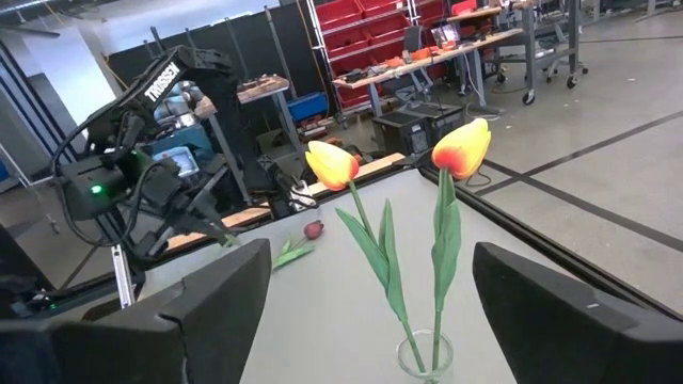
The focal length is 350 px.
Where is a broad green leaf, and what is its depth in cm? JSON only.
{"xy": [370, 250], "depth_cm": 28.7}
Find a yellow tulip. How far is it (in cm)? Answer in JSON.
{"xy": [333, 163], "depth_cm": 28.4}
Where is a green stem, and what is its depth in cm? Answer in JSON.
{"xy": [407, 326], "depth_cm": 29.6}
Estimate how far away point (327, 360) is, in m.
0.468
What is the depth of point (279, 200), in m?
0.851
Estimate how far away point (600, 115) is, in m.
2.803
